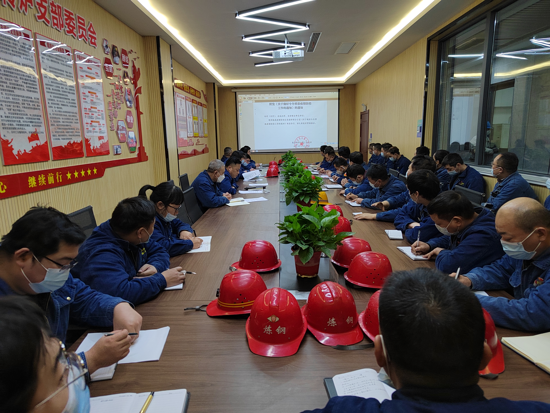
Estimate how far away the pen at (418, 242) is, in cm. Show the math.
Edges: (419, 230), (416, 254)
True size across the view ≈ 14.4 cm
Size in the image = √((419 - 416)² + (254 - 230)²) = 24 px
Focal length ≈ 370 px
Depth = focal length × true size / size in the image = 370 × 14.4 / 24 = 222.0 cm
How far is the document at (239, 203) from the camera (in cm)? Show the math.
Edges: (226, 204), (248, 202)
True size across the view ≈ 23.7 cm
Size in the image = √((248 - 226)² + (204 - 202)²) = 22 px
Depth = focal length × true size / size in the image = 370 × 23.7 / 22 = 398.6 cm
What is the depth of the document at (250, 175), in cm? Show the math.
Edges: (243, 177), (260, 173)
True size across the view ≈ 29.7 cm
Size in the image = √((260 - 243)² + (177 - 173)²) = 17 px
Depth = focal length × true size / size in the image = 370 × 29.7 / 17 = 646.4 cm
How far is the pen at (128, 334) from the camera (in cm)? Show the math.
Edges: (104, 334), (138, 333)
True size across the view ≈ 10.7 cm
Size in the image = √((138 - 104)² + (334 - 333)²) = 34 px
Depth = focal length × true size / size in the image = 370 × 10.7 / 34 = 116.4 cm
